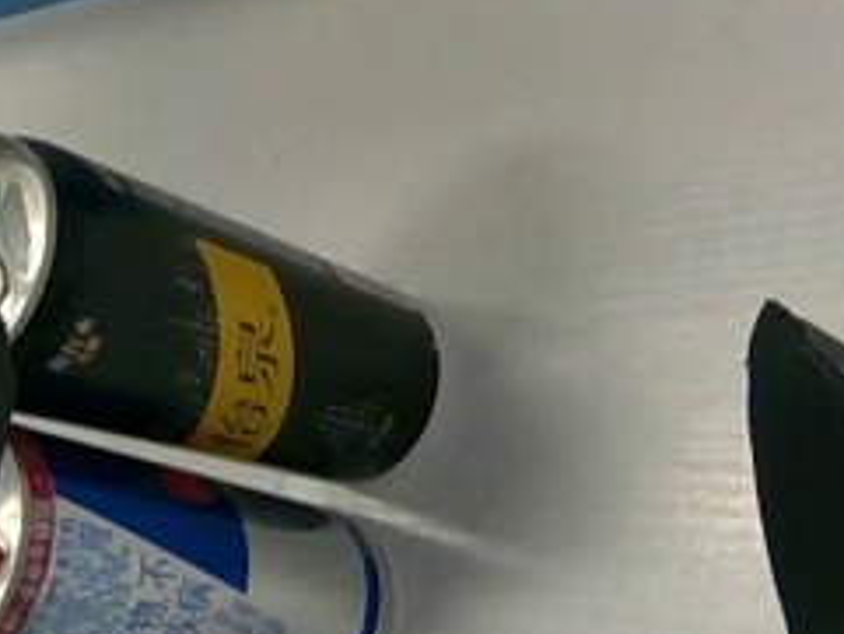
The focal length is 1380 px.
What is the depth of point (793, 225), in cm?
34.3
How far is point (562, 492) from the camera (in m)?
0.351
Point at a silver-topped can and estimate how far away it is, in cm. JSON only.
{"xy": [124, 576], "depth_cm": 28.6}
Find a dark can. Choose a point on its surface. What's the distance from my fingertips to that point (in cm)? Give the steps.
Where the fingertips would meet: at (371, 346), depth ≈ 14.9 cm
Dark can: at (169, 324), depth ≈ 29.0 cm
Forward = object depth − fingertip depth = 29.0 − 14.9 = 14.1 cm
Right of the fingertips ≈ -4.7 cm
Down from the fingertips ≈ 1.3 cm
Total distance = √(forward² + right² + down²) = √(14.1² + (-4.7)² + 1.3²) = 14.9 cm
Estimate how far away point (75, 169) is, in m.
0.281
